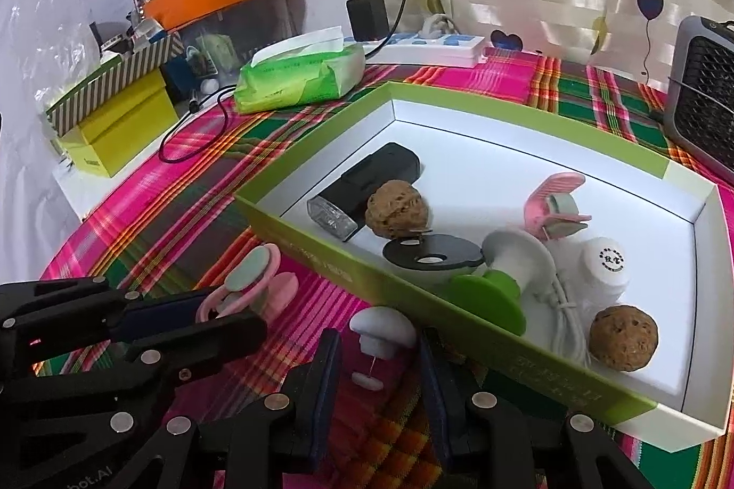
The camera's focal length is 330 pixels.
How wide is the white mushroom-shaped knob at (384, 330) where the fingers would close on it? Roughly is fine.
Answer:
0.02 metres
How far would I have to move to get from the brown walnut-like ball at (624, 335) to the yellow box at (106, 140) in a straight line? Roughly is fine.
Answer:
0.53 metres
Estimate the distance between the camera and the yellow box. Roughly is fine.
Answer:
0.31 metres
